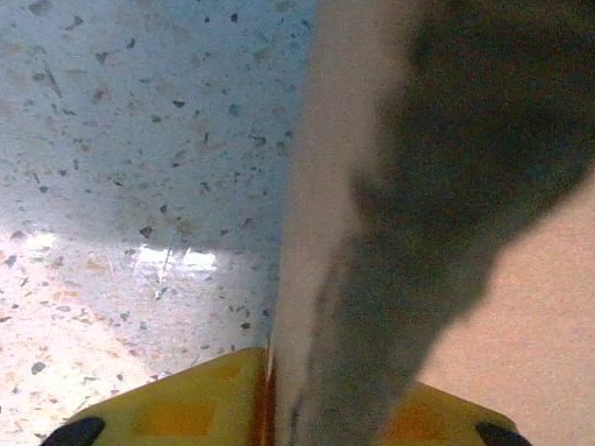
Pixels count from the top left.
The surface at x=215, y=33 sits 8.5 cm from the camera.
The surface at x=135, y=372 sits 12.2 cm from the camera.
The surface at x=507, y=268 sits 11.4 cm from the camera.
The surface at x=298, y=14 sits 8.6 cm from the camera.
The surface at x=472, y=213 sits 10.5 cm from the camera.
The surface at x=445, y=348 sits 12.7 cm from the camera.
